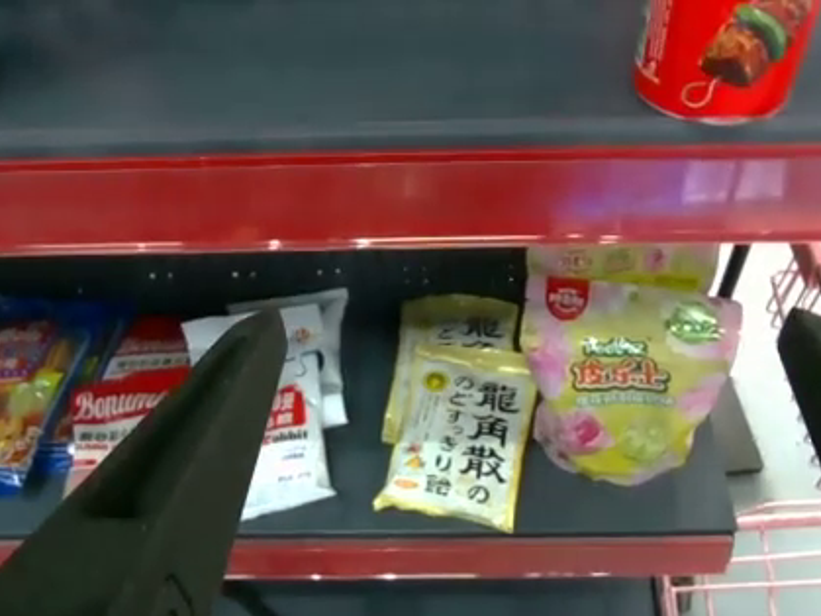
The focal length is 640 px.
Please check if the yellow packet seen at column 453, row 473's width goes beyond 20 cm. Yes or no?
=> No.
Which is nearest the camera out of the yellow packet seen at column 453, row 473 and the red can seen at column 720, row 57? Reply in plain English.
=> The red can, it seems.
